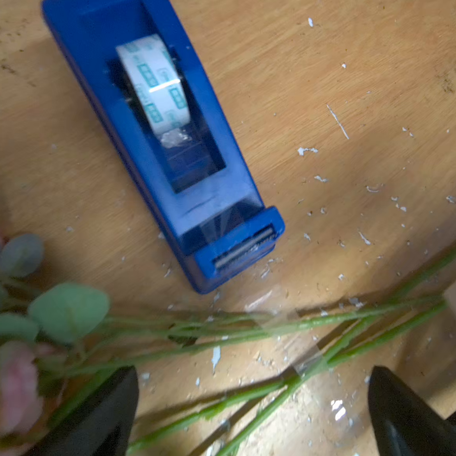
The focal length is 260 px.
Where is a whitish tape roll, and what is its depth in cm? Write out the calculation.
Position in the image: (143, 55)
Edge pixels: (136, 93), (177, 75)
Apparent size = √((177 - 136)² + (93 - 75)²) = 45 px
Physical size ≈ 1.9 cm
Distance = focal length × physical size / apparent size = 260 × 1.9 / 45 = 11.0 cm
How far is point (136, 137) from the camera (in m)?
0.120
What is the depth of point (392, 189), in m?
0.213
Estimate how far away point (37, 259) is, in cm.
15.1
